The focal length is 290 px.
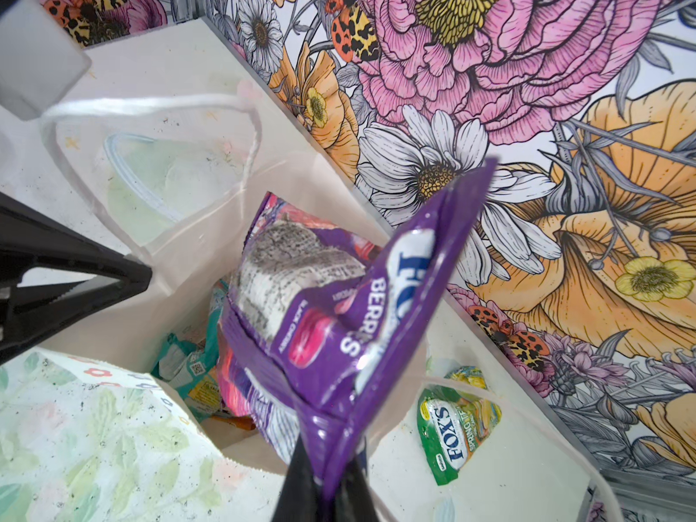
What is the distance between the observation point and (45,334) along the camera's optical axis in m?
0.129

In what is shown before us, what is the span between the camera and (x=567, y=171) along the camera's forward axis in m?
0.362

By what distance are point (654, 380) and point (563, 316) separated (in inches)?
4.80

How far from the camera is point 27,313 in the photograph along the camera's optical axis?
0.128m

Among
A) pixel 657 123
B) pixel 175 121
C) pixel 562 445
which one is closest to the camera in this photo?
pixel 657 123

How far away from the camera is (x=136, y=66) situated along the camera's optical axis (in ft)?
1.671

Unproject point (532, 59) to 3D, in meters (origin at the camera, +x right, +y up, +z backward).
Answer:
(0.188, 0.194, -0.332)

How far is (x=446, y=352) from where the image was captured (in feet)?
1.703

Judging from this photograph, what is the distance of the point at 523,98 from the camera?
13.92 inches

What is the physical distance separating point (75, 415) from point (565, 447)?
75.4cm

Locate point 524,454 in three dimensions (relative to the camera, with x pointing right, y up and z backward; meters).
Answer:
(0.293, -0.304, -0.501)

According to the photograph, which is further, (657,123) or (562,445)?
(562,445)

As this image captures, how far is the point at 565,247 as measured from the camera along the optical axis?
1.335ft

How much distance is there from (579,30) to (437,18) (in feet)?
0.469

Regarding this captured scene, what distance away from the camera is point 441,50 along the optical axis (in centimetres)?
38.1

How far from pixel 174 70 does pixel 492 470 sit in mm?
851

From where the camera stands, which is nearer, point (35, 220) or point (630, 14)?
point (35, 220)
